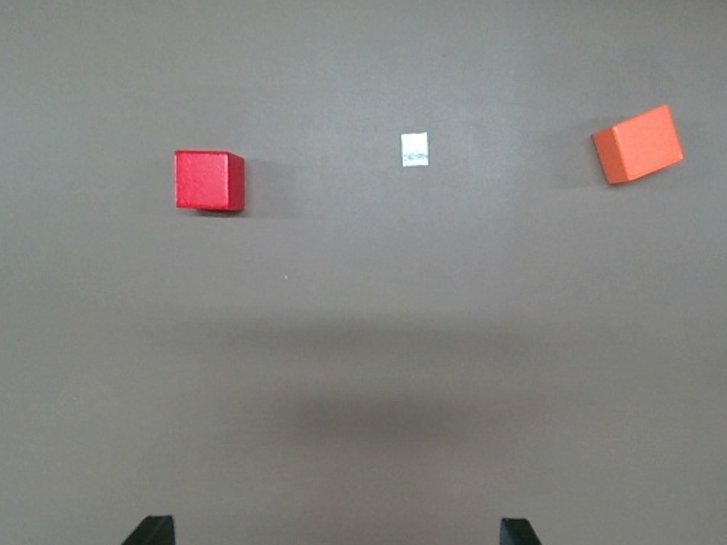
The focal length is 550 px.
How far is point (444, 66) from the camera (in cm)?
49.6
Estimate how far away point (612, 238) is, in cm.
52.4
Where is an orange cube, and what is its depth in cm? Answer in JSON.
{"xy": [636, 145], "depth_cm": 46.5}
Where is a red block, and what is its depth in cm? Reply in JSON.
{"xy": [207, 174], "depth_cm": 48.4}
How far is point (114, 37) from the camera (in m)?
0.499
